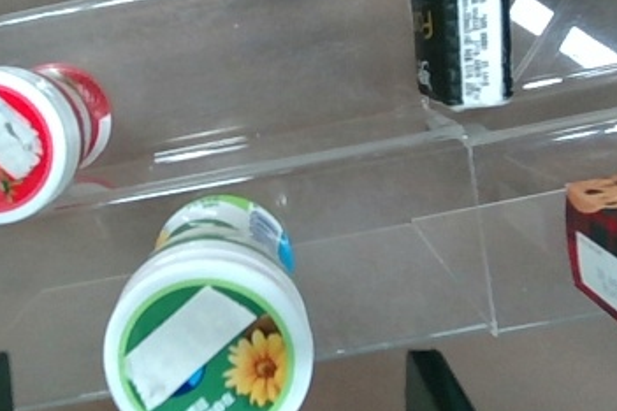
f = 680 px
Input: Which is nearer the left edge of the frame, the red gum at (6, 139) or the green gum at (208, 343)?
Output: the red gum
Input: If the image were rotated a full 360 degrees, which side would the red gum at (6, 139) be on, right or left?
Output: left
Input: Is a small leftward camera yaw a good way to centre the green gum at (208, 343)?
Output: yes
